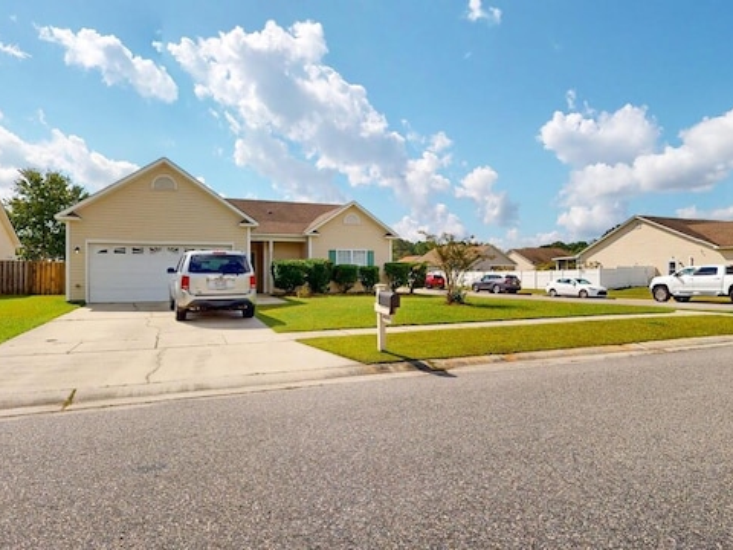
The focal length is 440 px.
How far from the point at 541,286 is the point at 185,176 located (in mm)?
31847

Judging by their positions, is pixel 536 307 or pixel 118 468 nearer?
pixel 118 468

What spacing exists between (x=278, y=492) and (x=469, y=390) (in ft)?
10.9

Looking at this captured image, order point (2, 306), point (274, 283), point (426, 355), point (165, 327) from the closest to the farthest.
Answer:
point (426, 355) → point (165, 327) → point (2, 306) → point (274, 283)

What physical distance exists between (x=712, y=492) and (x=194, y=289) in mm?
10820

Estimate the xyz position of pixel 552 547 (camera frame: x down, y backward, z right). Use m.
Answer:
(1.47, -2.43, 1.00)

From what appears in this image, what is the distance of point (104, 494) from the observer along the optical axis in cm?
294

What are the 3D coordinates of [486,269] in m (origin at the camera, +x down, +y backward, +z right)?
(-0.71, -59.74, 15.88)

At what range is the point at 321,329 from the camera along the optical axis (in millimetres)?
10530

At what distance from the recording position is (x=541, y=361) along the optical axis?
25.5 ft

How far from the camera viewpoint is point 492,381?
6215 millimetres

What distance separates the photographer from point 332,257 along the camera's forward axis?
80.2ft

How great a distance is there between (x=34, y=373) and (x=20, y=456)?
3316 mm

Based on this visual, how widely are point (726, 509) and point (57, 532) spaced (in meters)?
4.03

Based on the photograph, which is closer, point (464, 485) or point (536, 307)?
point (464, 485)

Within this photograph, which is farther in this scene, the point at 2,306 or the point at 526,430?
the point at 2,306

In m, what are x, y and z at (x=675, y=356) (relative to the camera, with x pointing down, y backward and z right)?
(1.48, -8.21, 5.57)

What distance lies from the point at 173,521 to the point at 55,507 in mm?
832

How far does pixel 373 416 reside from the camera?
4634 millimetres

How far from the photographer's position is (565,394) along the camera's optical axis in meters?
5.50

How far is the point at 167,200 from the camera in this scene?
59.2 feet

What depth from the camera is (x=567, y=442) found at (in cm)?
394

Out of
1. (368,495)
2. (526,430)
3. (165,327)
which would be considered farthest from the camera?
(165,327)
